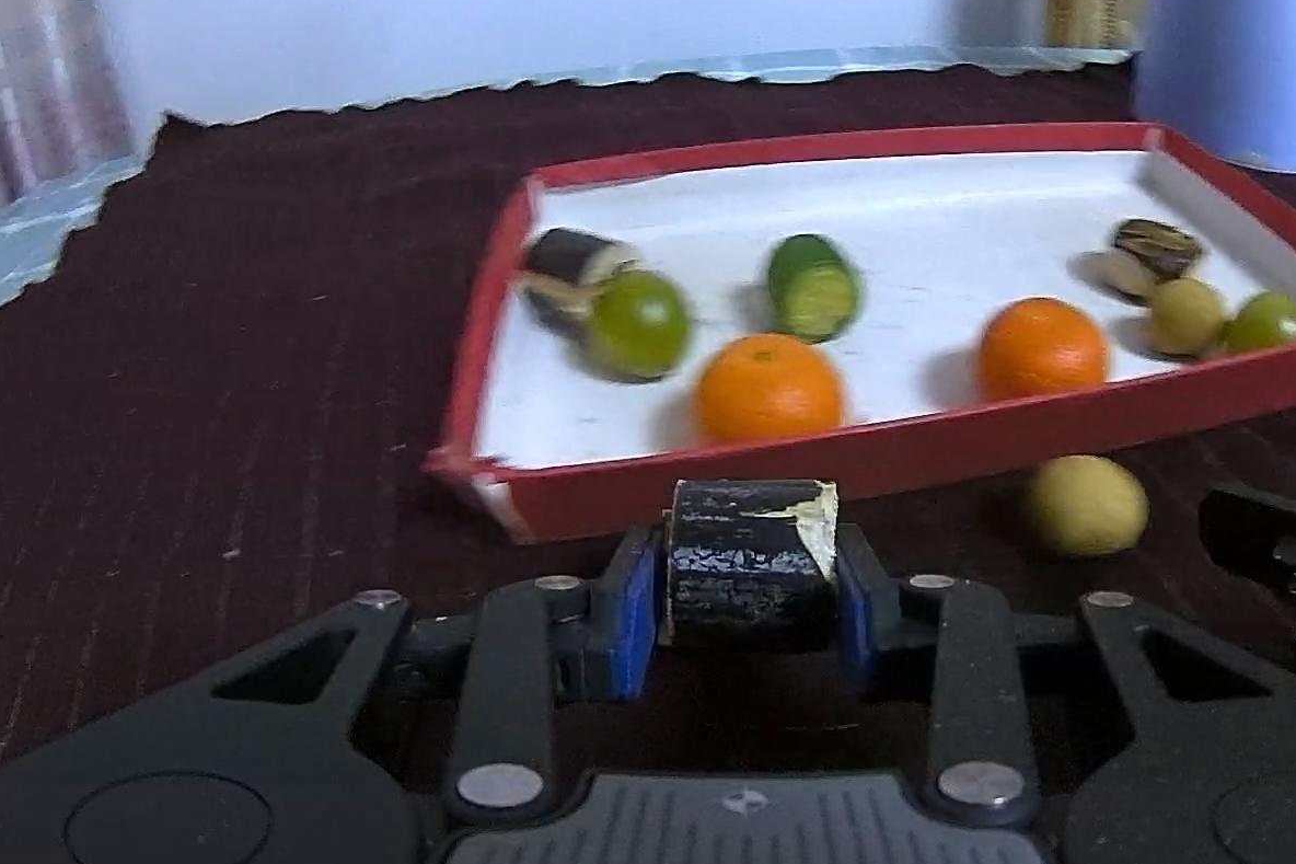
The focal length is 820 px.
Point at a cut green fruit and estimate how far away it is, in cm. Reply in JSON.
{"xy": [814, 288], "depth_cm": 27.6}
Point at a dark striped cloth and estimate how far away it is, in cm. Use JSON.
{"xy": [182, 447], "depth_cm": 25.0}
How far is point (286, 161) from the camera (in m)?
0.510
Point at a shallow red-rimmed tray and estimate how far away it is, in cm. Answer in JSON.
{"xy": [955, 223], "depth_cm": 35.8}
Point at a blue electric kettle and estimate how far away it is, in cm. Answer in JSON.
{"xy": [1252, 46], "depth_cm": 40.7}
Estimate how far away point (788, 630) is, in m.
0.134
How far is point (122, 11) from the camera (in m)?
0.825
